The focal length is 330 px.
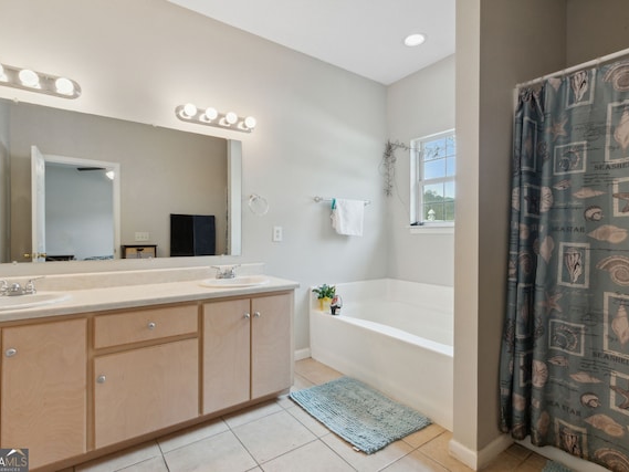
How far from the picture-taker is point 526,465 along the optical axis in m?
1.60

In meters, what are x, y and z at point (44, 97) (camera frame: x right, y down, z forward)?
(-1.56, -0.80, 1.89)

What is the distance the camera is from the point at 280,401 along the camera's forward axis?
2.20 meters

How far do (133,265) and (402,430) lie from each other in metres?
1.93

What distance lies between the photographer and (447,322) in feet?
9.40

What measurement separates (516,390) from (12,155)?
2928 millimetres

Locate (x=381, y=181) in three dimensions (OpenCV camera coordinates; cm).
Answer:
(71, -57, 347)

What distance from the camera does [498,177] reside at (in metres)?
1.65

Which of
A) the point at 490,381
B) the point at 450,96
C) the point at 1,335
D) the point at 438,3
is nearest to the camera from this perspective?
the point at 1,335

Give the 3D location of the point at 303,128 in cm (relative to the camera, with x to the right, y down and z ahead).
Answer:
(-10, -95, 289)

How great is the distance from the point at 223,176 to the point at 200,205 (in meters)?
0.28

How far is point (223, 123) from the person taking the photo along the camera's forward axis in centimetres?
246

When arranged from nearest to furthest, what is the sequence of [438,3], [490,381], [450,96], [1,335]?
[1,335], [490,381], [438,3], [450,96]

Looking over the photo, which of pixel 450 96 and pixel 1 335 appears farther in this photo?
pixel 450 96

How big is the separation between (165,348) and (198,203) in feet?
3.44

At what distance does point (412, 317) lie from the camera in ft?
10.3

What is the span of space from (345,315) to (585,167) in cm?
206

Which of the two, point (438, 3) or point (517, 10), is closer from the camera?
point (517, 10)

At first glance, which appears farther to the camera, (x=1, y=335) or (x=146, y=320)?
(x=146, y=320)

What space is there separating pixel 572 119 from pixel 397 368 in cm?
169

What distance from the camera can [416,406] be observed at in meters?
2.07

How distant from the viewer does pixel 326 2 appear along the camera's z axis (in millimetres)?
2237

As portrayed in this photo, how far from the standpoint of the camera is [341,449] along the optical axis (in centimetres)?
172
